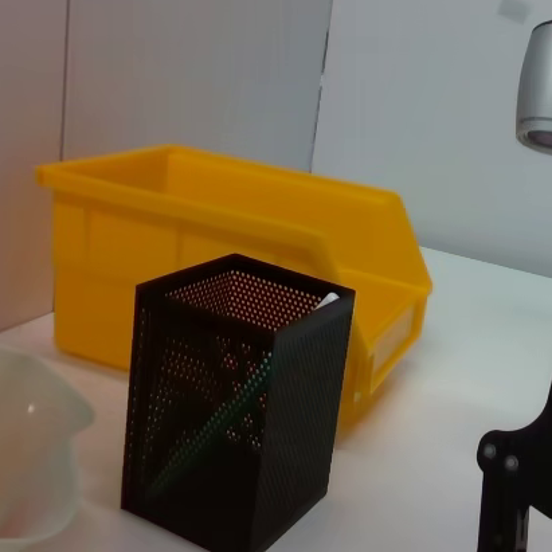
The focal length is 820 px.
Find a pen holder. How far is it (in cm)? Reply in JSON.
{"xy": [238, 406], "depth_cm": 33.9}
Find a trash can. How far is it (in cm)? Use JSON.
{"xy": [224, 231], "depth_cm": 45.5}
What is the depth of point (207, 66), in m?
0.70
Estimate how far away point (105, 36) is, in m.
0.58
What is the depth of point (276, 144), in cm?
85.9
